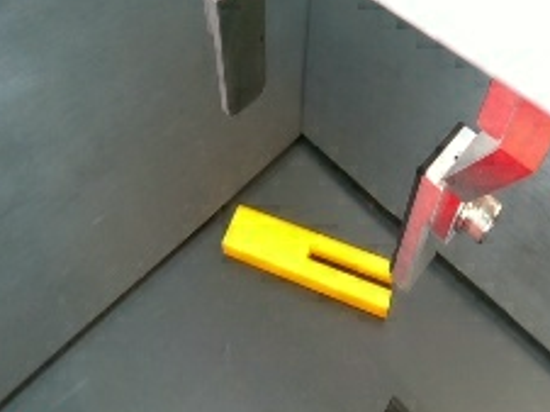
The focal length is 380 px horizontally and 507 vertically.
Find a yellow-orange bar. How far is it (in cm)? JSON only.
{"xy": [271, 245], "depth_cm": 33.9}
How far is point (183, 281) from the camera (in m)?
0.339
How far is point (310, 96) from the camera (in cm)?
40.8
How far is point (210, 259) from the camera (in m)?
0.350
